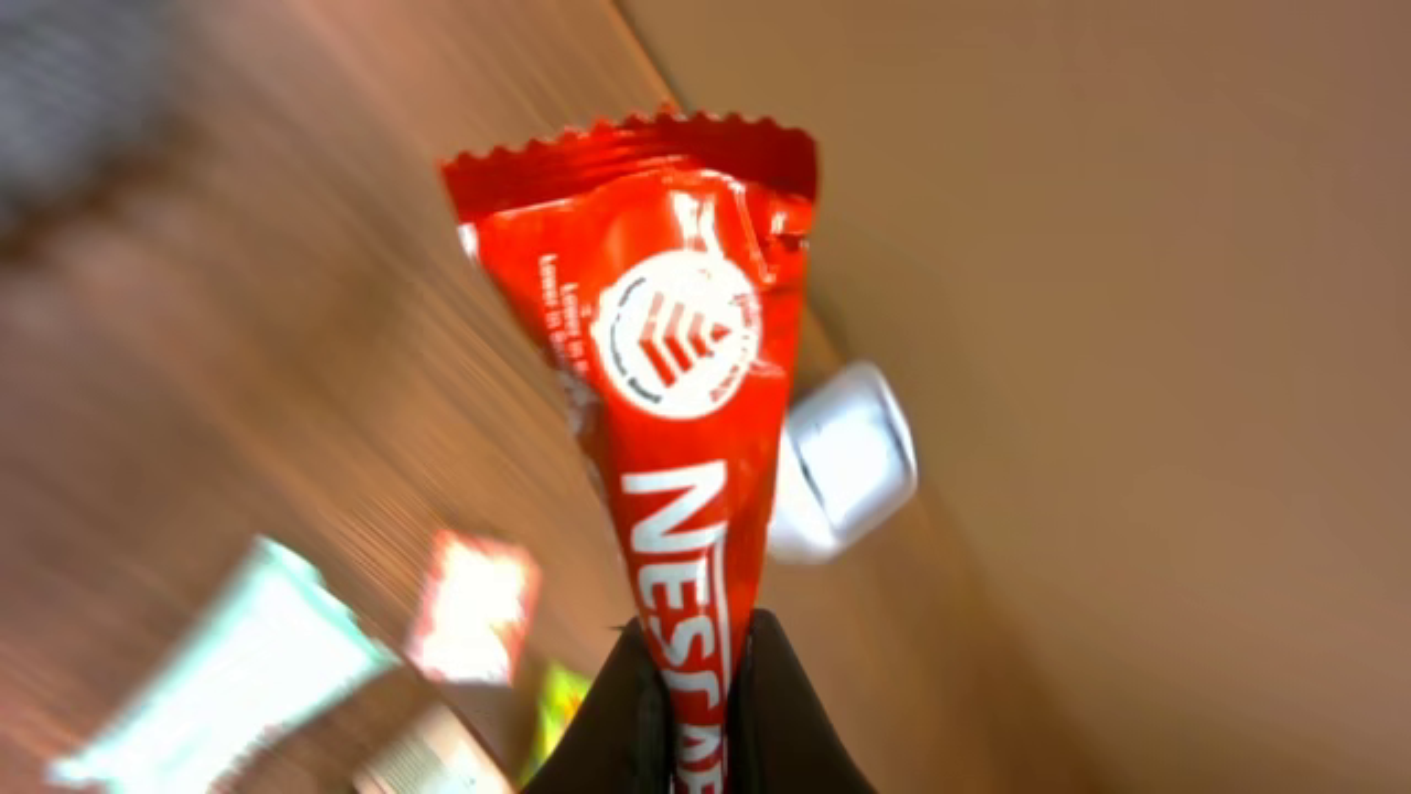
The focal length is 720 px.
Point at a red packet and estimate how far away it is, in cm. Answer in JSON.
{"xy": [481, 581], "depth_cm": 44.7}
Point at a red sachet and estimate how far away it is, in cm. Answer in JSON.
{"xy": [633, 221], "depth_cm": 6.5}
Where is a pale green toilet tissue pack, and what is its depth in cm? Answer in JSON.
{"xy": [276, 653], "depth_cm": 35.6}
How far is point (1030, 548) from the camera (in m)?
0.674
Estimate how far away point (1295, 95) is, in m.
0.312
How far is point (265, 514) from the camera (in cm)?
38.3
